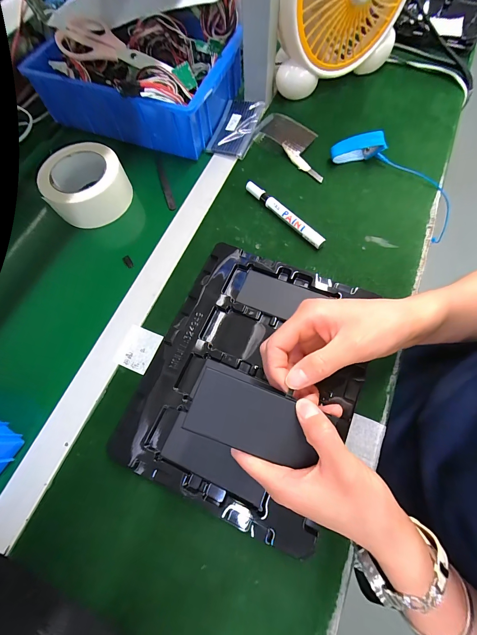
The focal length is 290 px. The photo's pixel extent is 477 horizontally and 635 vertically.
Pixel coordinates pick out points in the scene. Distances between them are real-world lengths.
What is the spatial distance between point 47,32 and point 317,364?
656 millimetres

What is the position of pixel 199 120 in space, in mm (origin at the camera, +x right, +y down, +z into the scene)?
(-57, -282, 412)

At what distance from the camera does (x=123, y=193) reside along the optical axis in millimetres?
405

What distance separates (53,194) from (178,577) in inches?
17.90

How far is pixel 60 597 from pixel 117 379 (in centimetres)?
19.6

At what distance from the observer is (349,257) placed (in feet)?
1.24

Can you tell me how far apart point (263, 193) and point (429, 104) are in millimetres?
336

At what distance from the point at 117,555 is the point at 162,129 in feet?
1.72

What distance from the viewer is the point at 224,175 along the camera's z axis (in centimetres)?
44.6

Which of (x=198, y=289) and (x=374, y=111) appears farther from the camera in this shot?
(x=374, y=111)

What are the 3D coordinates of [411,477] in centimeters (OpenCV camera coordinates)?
(19.3, 17.8, 32.0)

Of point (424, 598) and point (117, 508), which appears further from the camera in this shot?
point (117, 508)

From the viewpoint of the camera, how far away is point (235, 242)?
396mm

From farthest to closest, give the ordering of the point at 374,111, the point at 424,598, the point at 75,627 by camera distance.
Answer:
the point at 374,111
the point at 75,627
the point at 424,598

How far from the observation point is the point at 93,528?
281 millimetres

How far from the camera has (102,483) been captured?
295 mm

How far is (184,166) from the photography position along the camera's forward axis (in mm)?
462

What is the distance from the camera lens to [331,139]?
462 millimetres

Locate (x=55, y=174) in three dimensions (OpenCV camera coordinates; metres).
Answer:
(-0.251, -0.195, 0.394)

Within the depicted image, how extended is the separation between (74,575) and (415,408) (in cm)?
38.8

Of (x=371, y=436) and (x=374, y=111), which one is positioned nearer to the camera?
(x=371, y=436)

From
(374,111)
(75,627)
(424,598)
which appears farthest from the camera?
(374,111)

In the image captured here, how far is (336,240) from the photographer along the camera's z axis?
38.9 cm
